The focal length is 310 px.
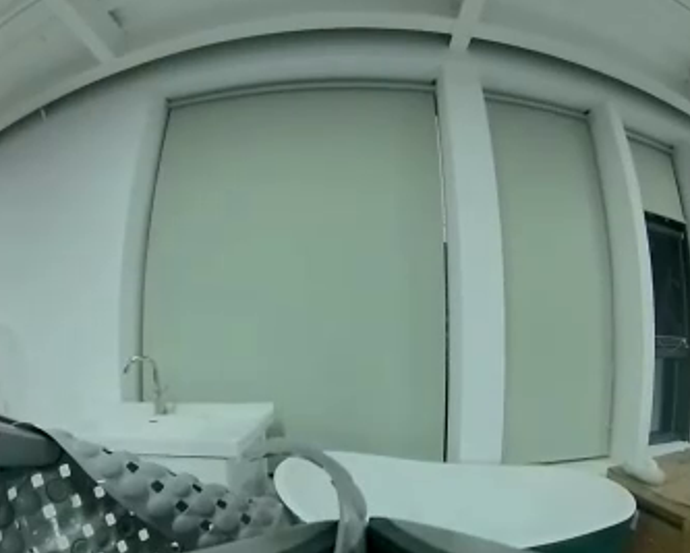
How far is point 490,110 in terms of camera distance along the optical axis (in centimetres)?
175.8

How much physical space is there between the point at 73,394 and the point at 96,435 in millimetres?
775

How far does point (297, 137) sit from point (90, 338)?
1.48 metres

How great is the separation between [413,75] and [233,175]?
45.47 inches

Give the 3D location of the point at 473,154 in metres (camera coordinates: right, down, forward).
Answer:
(0.620, -0.628, 1.514)

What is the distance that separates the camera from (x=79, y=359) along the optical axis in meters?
1.29

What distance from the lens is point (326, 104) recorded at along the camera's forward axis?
176.9cm

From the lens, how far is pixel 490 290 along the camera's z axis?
134.2cm

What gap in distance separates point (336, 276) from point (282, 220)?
1.298 feet

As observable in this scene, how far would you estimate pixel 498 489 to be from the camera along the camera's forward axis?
101.7 cm

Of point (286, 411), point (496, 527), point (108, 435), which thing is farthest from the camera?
point (286, 411)

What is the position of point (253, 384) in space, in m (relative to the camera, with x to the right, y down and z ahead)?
(-0.442, 0.498, 1.404)

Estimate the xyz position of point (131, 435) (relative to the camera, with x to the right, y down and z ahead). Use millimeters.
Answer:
(-675, 453, 783)

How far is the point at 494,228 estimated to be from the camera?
1.41m

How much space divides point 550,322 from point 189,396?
6.191 feet

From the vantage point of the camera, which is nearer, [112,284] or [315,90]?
[112,284]

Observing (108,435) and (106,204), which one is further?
(106,204)

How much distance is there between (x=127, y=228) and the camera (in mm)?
1468

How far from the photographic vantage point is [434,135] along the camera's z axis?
171.9 centimetres

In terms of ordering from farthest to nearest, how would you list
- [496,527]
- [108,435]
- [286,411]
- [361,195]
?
[361,195]
[286,411]
[496,527]
[108,435]

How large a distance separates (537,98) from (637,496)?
87.28 inches

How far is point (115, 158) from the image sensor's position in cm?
156.4

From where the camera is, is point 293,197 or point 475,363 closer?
point 475,363
